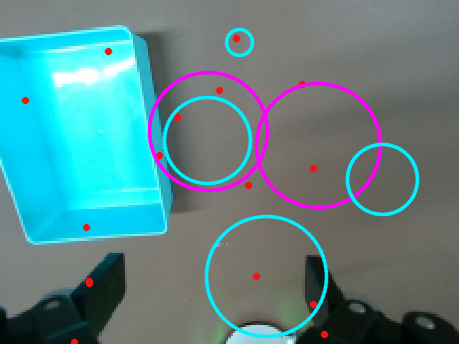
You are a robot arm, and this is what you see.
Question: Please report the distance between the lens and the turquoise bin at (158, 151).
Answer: 0.508m

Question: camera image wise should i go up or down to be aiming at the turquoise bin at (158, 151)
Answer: up

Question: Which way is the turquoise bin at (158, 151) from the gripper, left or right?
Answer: left

